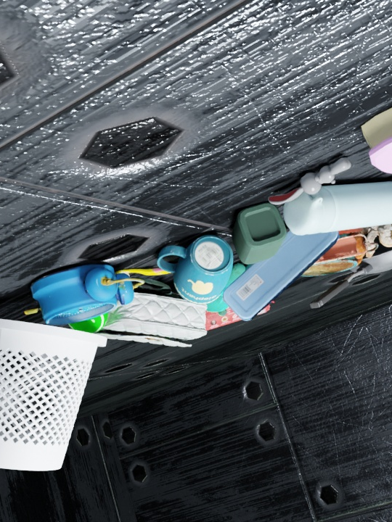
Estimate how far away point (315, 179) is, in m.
0.839
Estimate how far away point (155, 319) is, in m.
1.136
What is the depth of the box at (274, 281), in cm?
103.7
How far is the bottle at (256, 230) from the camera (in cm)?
96.7
